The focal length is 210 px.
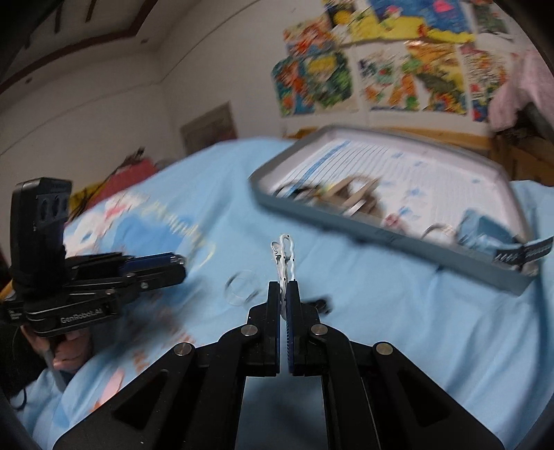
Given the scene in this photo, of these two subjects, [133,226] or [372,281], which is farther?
[133,226]

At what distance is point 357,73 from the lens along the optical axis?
77.8 cm

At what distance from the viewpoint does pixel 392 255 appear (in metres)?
0.17

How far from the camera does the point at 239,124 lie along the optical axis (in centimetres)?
143.5

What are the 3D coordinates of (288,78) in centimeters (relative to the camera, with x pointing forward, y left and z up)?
(101.4, -5.8, 91.3)

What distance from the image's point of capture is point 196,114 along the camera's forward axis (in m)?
1.68

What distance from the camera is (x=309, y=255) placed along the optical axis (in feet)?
0.68

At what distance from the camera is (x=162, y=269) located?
5.65 inches

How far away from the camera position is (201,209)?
11.43 inches

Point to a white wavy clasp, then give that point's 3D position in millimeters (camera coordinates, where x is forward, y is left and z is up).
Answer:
(286, 256), at (143, -5, -15)

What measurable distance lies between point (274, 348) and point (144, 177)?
7.333 ft

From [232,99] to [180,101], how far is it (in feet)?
2.82

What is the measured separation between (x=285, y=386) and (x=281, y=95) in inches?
54.03

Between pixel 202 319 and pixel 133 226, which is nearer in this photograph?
pixel 202 319

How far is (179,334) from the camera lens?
0.15 meters

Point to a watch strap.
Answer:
[523, 254]

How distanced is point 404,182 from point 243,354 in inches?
10.83

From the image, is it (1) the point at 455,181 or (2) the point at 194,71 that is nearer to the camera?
(1) the point at 455,181

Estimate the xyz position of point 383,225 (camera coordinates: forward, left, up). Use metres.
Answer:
(0.169, -0.091, 0.008)

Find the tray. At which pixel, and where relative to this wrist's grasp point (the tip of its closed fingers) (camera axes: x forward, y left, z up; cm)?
(398, 239), offset (3.6, -10.3, 3.2)

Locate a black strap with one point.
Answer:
(320, 305)
